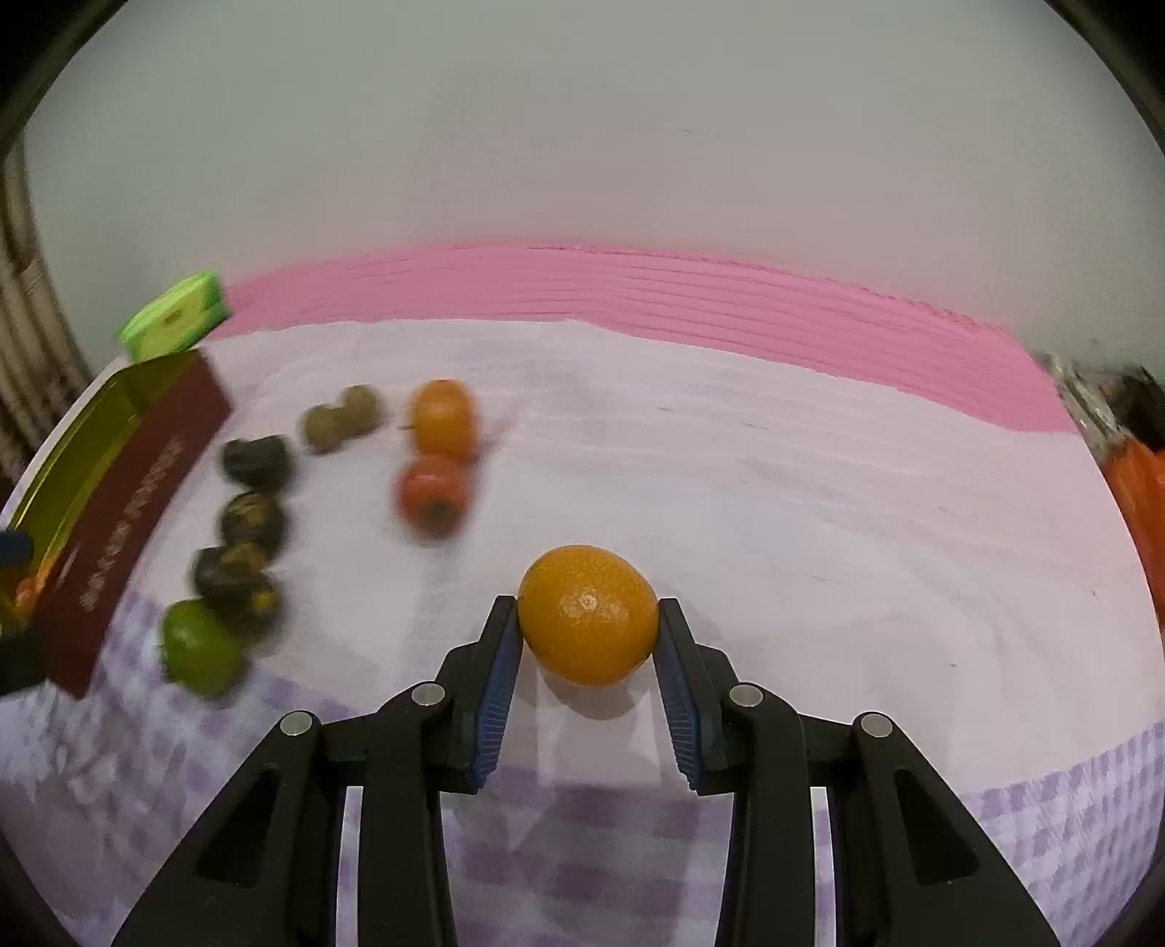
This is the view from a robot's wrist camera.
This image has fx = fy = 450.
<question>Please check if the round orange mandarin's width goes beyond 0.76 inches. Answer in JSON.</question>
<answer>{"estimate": true}</answer>
